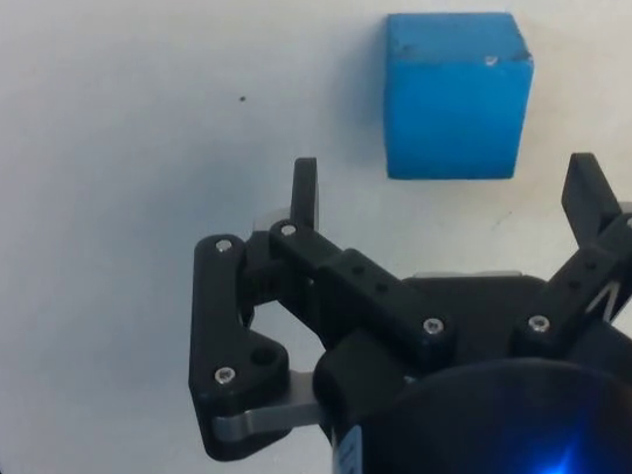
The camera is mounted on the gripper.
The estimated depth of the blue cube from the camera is 25.7 centimetres.
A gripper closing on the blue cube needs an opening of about 5.2 centimetres.
